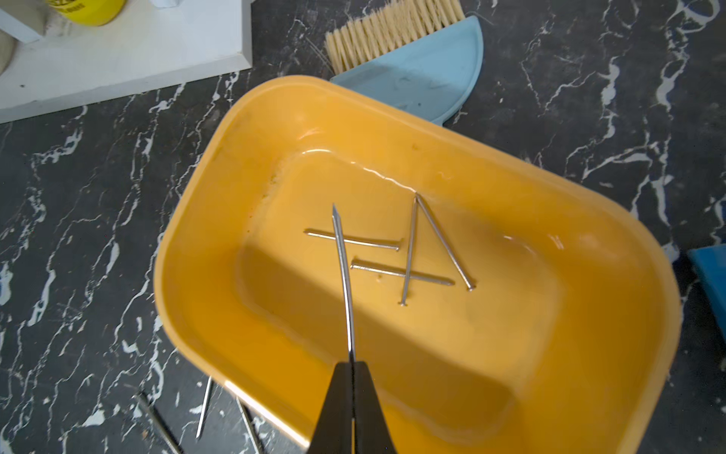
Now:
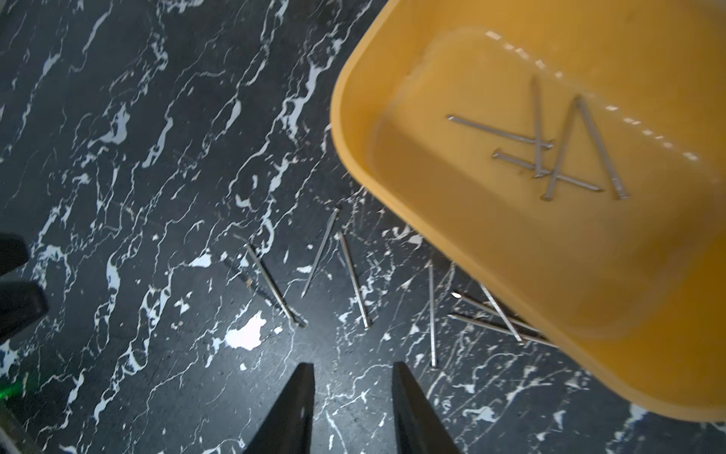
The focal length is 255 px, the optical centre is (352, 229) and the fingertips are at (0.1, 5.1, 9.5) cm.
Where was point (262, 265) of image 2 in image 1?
[154, 413]
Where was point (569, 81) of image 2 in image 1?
[404, 184]
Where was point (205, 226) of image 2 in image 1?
[95, 380]
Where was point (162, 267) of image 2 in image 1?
[55, 433]
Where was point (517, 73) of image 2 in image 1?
[360, 181]
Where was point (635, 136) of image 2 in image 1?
[468, 225]
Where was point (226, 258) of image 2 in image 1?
[119, 412]
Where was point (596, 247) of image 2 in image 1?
[458, 340]
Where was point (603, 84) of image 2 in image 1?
[428, 186]
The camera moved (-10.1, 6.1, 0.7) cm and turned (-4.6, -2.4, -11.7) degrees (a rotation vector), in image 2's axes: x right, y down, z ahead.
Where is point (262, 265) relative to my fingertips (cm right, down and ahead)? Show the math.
Match in image 1: (154, 413)
Lens distortion: small
With the camera's turn undone = (154, 413) rotated by (4.6, 2.4, 11.7) degrees = (151, 340)
Parallax in x = 151 - 262 = -111 px
Pixels from centre = 151 - 352 = -201 px
Depth = (focal length * move right - pixels from centre * move ahead) / parallax = (255 * (-10.1) - (-201) * 0.7) / (-111) = (-2575.5 - (-140.7)) / (-111) = -2434.8 / (-111) = 21.9 cm
Right of the camera: about -7.8 cm
Down from the camera: about 2.9 cm
From the fingertips = (right, down, depth) - fingertips = (-7.8, 2.9, 21.9) - (0.1, 5.1, 9.5) = (-7.9, -2.2, 12.4) cm
Would closing now pinch that exact spot? no
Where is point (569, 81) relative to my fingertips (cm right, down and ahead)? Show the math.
Match in image 1: (404, 184)
Lens distortion: small
With the camera's turn undone = (404, 184) rotated by (4.6, 2.4, 11.7) degrees = (427, 175)
Parallax in x = 427 - 569 = -142 px
Pixels from centre = 427 - 352 = 75 px
Depth = (focal length * move right - pixels from centre * move ahead) / parallax = (255 * (-10.1) - 75 * 0.7) / (-142) = (-2575.5 - 52.5) / (-142) = -2628 / (-142) = 18.5 cm
Right of the camera: about 15.8 cm
Down from the camera: about -10.0 cm
From the fingertips = (right, down, depth) - fingertips = (15.8, -10.0, 18.5) - (0.1, 5.1, 9.5) = (15.7, -15.1, 9.0) cm
Would closing now pinch that exact spot? no
